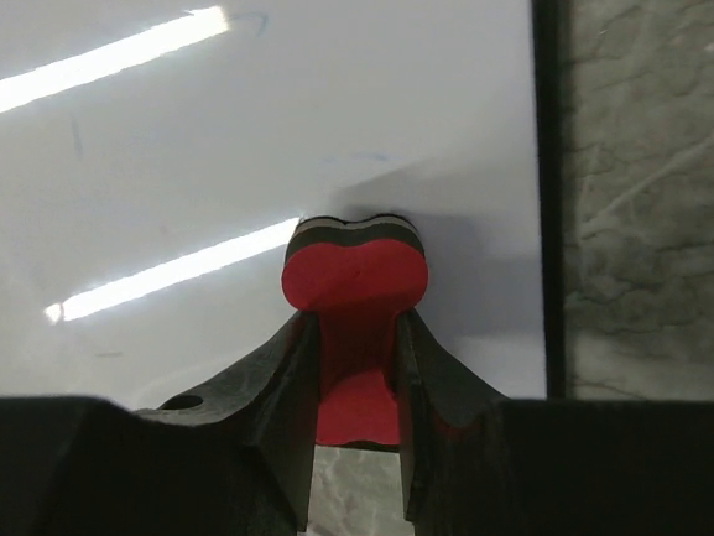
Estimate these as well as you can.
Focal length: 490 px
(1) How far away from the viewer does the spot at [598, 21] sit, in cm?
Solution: 9.9 centimeters
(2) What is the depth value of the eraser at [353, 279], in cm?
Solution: 12.8 centimeters
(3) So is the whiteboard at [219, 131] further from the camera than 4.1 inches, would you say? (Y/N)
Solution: Y
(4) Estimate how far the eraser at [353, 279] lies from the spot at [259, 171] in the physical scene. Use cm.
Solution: 4.2 centimeters
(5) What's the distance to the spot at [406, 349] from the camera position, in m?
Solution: 0.107 meters
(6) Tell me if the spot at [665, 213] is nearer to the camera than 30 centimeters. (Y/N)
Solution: Y
